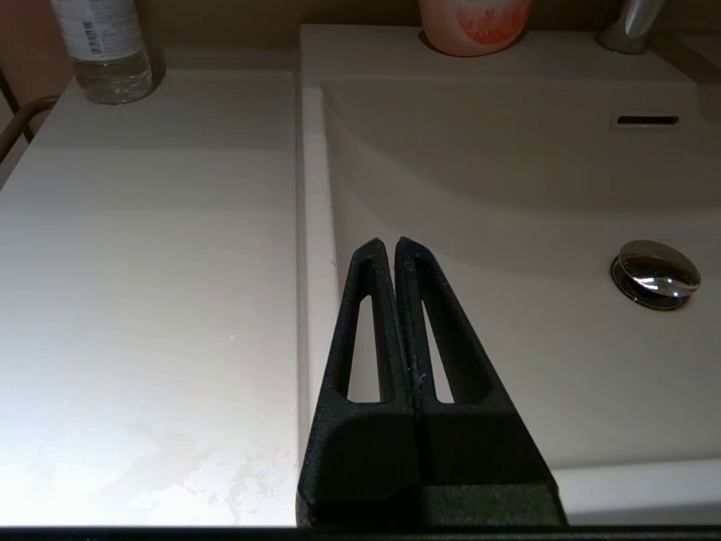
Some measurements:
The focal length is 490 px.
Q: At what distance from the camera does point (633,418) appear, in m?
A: about 0.342 metres
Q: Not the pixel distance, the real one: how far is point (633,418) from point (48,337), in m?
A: about 0.384 metres
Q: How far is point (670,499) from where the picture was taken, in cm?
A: about 18.8 centimetres
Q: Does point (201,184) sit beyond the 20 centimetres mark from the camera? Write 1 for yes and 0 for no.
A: 1
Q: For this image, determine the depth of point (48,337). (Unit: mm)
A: about 281 millimetres
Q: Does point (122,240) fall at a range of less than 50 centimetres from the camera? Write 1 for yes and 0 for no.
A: 1
